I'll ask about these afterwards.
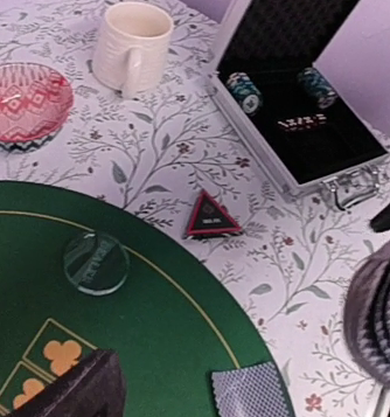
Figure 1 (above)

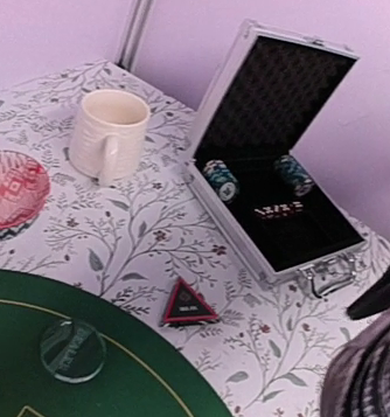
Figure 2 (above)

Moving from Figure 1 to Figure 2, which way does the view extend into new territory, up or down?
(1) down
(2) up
2

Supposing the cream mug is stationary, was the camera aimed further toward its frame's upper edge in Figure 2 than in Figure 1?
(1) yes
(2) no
1

